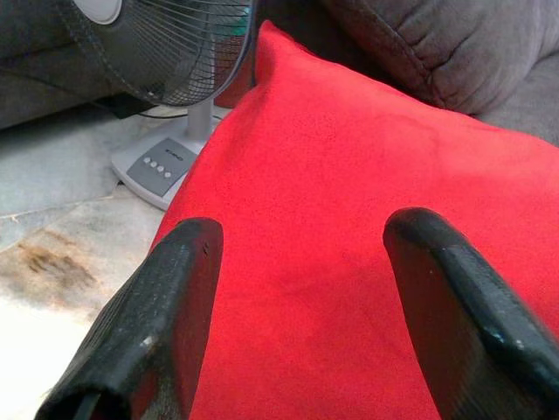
Input: distance from camera to the spot at 481,96?
Output: Maybe 0.266 metres.
Input: Report the point-to-point distance between the spot at 396,131 and the spot at 484,227.
Output: That's roughly 0.075 metres.
Input: Which is further into the scene, the spot at 15,341 or the spot at 323,153?
Output: The spot at 15,341 is deeper.
Input: Estimate the camera's range to the spot at 483,225.
Output: It's 0.191 metres away.
Input: Next, the distance between the spot at 15,341 and the spot at 483,225.
Output: 0.605 metres
